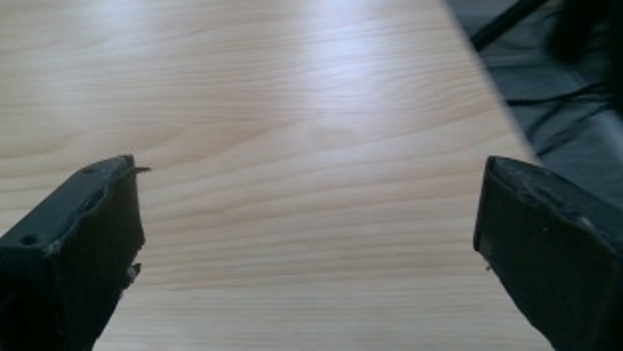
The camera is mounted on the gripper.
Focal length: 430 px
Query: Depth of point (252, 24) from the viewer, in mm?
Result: 269 millimeters
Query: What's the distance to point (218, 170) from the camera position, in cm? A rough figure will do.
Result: 18 centimeters
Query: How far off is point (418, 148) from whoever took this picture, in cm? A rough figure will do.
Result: 19 centimeters
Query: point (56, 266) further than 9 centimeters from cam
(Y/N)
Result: N
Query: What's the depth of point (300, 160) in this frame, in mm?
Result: 185 millimeters
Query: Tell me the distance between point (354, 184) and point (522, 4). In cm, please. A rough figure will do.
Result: 135 centimeters
